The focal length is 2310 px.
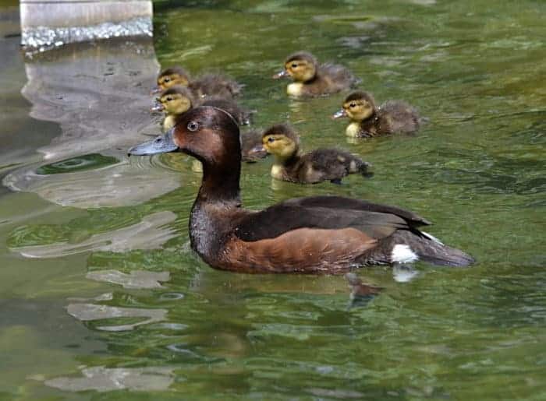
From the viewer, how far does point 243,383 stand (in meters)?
8.79

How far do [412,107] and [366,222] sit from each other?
5380mm

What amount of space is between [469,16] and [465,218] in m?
11.0

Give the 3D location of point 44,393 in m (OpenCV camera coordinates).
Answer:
(-0.88, 0.75, 8.90)

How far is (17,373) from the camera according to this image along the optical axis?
30.5 ft

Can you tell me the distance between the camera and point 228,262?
11.4 meters

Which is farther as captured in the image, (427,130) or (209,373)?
(427,130)

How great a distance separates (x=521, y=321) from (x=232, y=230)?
247cm

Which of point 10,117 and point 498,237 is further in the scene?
point 10,117

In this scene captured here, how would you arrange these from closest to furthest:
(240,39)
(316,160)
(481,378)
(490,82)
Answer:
(481,378) < (316,160) < (490,82) < (240,39)

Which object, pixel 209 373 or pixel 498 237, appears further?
pixel 498 237

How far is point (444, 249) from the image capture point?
1115 cm

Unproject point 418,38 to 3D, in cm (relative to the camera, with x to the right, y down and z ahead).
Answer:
(136, -151, 2155)

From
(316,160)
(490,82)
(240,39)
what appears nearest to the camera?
(316,160)

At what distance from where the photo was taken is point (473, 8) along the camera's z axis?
23.9 meters

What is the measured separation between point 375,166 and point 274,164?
0.72m

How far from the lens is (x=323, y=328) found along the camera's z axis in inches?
383

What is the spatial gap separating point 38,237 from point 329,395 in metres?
4.54

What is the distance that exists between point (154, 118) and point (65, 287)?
6.82m

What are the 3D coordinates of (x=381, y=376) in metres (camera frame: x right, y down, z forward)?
(0.41, 0.67, 8.74)

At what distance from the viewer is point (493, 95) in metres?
17.6

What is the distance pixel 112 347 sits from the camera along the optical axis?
9625 mm

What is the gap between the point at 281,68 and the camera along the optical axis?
20.2 m
